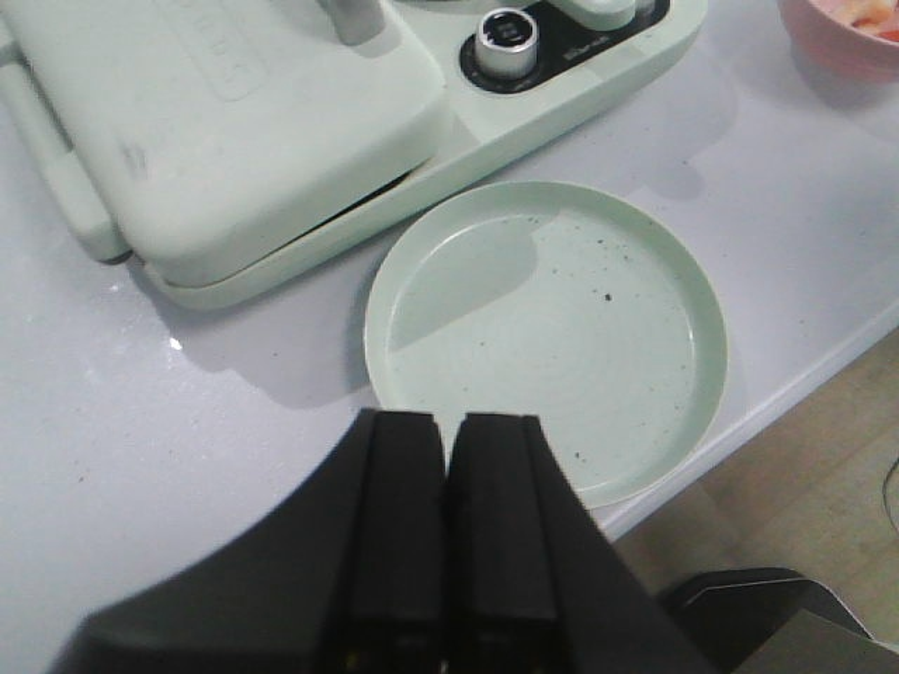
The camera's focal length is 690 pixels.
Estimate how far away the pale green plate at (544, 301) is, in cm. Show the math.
Real span ≈ 18.5 cm
Edges: (386, 259), (718, 402)
Span in the image = √((718 − 386)² + (402 − 259)²) = 361 px
Depth = focal length × real span / span in the image = 690 × 18.5 / 361 = 35.4 cm
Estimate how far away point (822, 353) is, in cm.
37.4
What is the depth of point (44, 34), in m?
0.337
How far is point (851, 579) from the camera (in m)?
1.014
